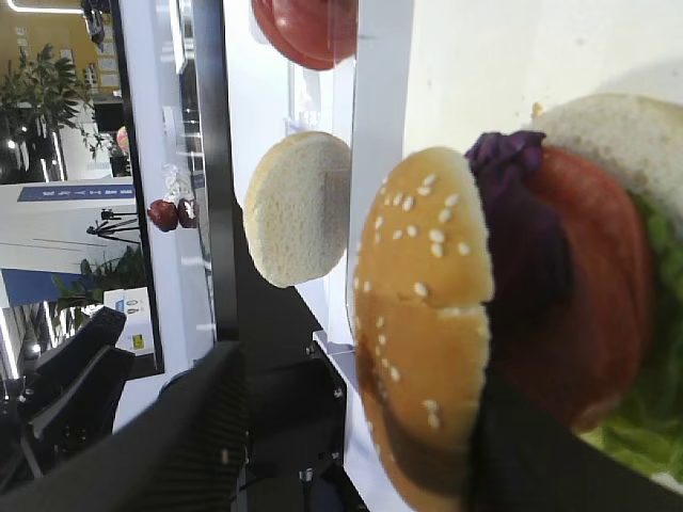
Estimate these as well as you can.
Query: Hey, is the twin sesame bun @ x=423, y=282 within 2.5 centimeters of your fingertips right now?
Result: no
